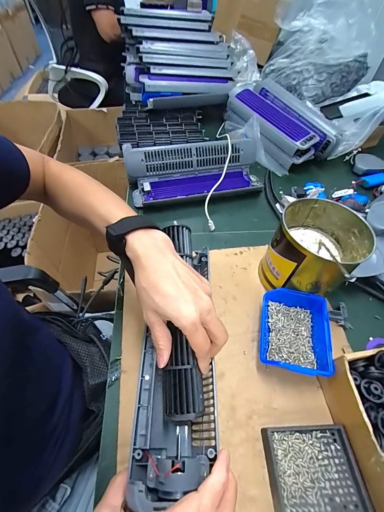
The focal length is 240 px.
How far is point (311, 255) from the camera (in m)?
0.324
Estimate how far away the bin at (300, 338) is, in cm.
33.7
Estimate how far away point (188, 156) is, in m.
0.543
